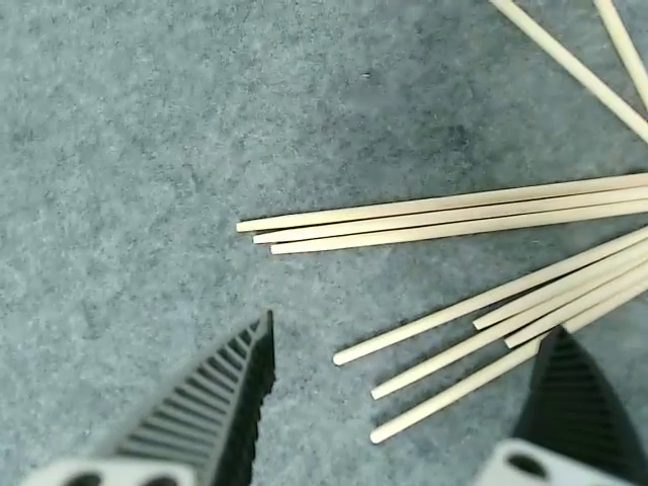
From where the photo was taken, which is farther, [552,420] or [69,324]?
[69,324]

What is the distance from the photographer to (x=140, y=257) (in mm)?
206

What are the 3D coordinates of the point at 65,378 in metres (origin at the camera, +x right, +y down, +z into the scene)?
(-0.117, 0.066, 0.218)

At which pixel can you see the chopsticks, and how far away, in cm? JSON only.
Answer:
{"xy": [456, 215], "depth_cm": 18.9}

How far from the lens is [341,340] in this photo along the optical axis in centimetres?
20.4

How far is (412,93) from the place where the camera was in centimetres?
18.5

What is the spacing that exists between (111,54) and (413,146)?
13.1 centimetres

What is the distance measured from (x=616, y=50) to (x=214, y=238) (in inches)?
6.99

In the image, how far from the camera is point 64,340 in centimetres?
21.6

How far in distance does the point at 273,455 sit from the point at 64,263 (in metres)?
0.131

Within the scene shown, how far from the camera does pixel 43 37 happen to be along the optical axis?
0.193 m

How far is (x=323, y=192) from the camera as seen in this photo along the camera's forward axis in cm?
19.5

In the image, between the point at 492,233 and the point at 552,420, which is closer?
the point at 552,420

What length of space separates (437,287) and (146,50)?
157 mm

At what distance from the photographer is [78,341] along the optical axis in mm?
215

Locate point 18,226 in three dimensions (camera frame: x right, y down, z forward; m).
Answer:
(-0.135, -0.005, 0.212)

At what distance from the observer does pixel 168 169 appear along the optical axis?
19.9cm
